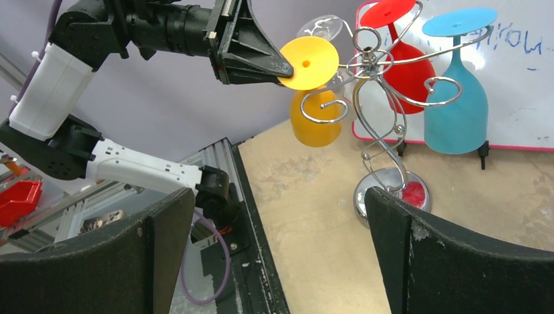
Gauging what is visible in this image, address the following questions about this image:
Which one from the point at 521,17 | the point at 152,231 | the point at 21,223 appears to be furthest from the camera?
the point at 21,223

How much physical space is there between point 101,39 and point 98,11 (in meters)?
0.030

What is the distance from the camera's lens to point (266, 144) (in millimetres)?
826

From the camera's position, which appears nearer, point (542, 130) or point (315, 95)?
point (315, 95)

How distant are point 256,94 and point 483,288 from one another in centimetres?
80.5

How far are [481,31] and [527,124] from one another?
0.200 m

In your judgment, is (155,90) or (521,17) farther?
(155,90)

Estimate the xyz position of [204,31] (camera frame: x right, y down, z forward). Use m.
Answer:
(-0.080, -0.139, 0.323)

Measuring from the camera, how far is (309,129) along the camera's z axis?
1.375 ft

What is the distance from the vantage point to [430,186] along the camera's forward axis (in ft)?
1.857

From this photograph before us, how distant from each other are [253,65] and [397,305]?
0.926 ft

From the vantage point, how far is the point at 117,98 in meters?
0.739

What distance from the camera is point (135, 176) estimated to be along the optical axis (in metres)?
0.532

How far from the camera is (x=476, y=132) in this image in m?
0.378

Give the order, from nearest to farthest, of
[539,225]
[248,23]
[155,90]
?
1. [248,23]
2. [539,225]
3. [155,90]

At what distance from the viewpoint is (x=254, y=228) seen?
0.645 meters

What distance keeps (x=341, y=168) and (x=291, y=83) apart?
0.383 m

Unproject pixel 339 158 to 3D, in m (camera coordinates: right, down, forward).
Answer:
(0.151, 0.003, 0.696)

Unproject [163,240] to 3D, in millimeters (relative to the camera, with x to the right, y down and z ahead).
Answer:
(-44, 32, 111)

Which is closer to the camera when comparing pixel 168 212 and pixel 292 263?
pixel 168 212

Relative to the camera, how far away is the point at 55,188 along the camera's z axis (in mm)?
1055

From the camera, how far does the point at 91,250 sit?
0.234 feet

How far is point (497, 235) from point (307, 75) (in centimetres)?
42.1
